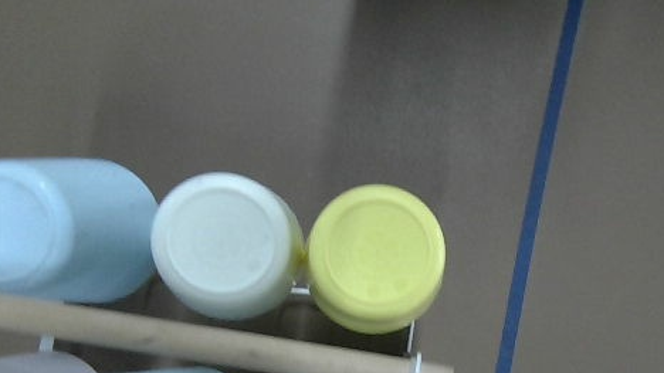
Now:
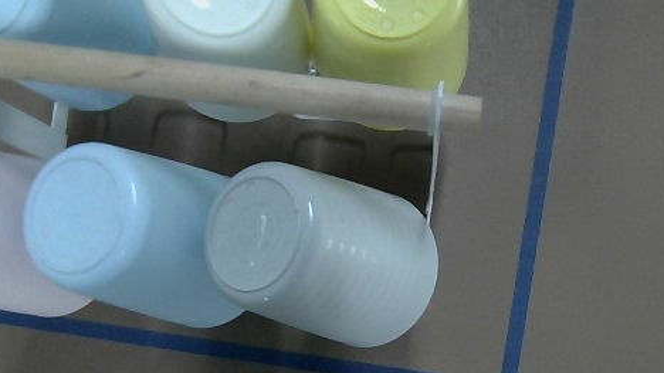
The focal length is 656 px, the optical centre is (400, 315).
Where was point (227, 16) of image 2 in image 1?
[229, 273]
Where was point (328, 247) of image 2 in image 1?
out of view
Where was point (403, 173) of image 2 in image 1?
[380, 341]
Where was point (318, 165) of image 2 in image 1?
[301, 331]
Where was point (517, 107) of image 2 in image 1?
[486, 284]
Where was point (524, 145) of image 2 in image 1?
[492, 319]
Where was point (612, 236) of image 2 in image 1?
out of view
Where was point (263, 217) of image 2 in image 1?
out of view
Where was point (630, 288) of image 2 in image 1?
out of view
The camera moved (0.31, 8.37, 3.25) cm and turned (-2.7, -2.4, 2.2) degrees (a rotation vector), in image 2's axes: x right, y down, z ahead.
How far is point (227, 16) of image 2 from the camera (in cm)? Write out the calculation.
In image 1: (229, 273)
Lens distortion: small
Without the rotation = (229, 273) rotated by (2.7, 2.4, -2.2) degrees = (255, 248)
Shift in y = 248 - 16 = 232 px
Pixels from centre = 248 - 315 = -67 px
Depth = (focal length × move down - pixels from centre × move ahead) / shift = (656 × 8.37 - (-67) × 3.25) / 232 = (5490.72 - (-217.75)) / 232 = 5708.47 / 232 = 24.6 cm
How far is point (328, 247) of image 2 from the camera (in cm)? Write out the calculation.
In image 1: out of view, so can't triangulate
Estimated depth ≈ 24.1 cm
